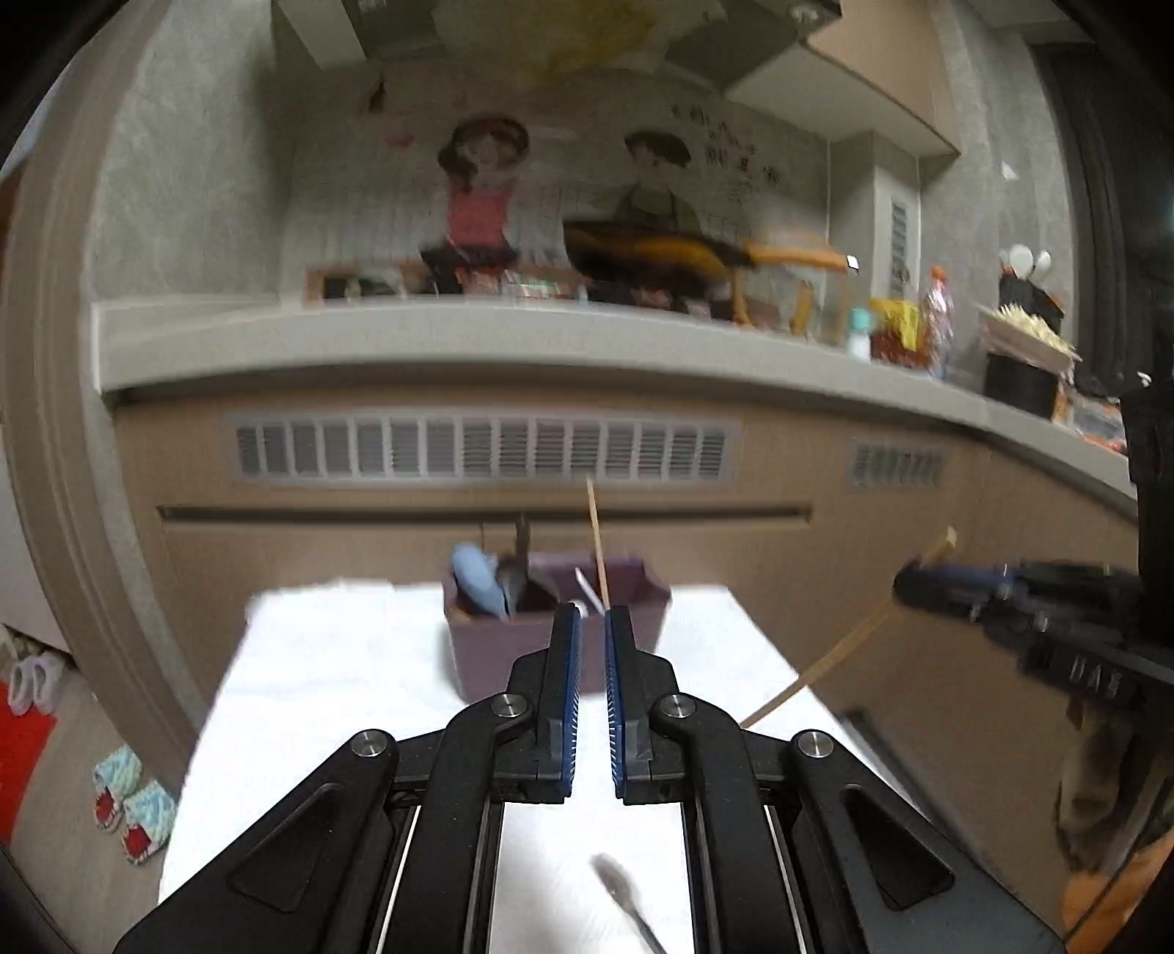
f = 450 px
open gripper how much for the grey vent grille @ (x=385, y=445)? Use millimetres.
72
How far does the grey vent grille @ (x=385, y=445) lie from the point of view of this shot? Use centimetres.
42.8
